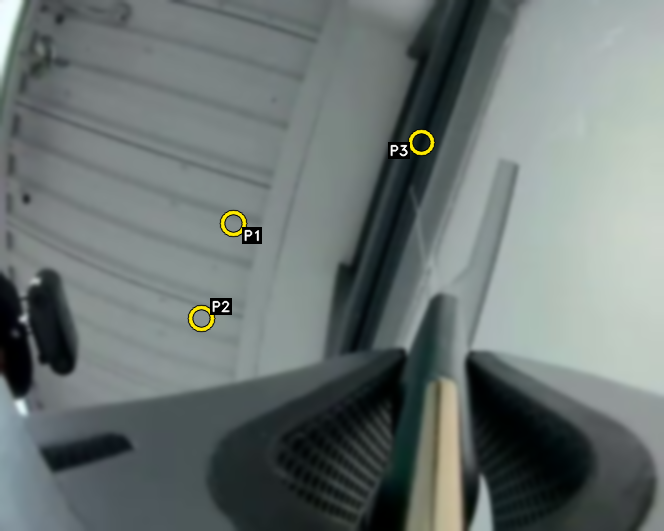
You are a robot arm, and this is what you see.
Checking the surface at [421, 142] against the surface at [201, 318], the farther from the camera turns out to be the surface at [201, 318].
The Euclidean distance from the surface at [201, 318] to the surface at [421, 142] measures 5.3 ft.
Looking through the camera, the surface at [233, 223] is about 5.1 ft away.
